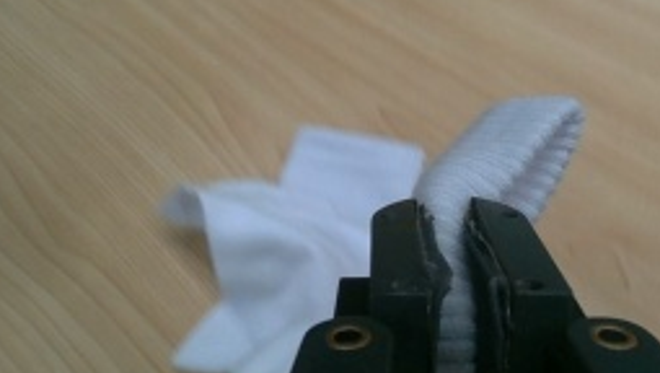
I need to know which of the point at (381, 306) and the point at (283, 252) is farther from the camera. The point at (283, 252).
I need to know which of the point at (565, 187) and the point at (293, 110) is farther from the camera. The point at (293, 110).
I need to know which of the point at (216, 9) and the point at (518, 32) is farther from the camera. The point at (216, 9).
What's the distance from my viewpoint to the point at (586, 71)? Roughly 29.9 centimetres.
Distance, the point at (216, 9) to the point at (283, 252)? Roughly 19.3 centimetres.
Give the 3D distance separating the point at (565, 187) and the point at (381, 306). Roughly 21.8 centimetres.
